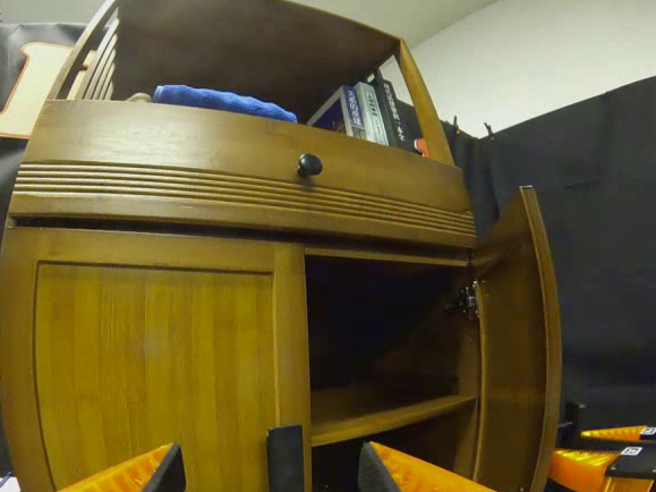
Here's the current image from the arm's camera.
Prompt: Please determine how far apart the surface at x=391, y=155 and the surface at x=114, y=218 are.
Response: From the surface at x=391, y=155 to the surface at x=114, y=218 it is 33.4 cm.

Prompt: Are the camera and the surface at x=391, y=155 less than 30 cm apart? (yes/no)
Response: no

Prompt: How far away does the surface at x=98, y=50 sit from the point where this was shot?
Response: The camera depth at the surface at x=98, y=50 is 43.4 cm.

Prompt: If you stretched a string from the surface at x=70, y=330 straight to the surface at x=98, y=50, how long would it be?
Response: The surface at x=98, y=50 lies at a distance from the surface at x=70, y=330 of about 53.8 cm.

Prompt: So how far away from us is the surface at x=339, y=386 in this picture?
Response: Seen from the camera, the surface at x=339, y=386 lies at a depth of 59.9 cm.

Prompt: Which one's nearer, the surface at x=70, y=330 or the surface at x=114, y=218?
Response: Of the surface at x=70, y=330 and the surface at x=114, y=218, the lower depth value goes to the surface at x=70, y=330.

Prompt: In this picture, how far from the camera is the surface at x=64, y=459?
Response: The camera sees the surface at x=64, y=459 at a depth of 17.5 cm.

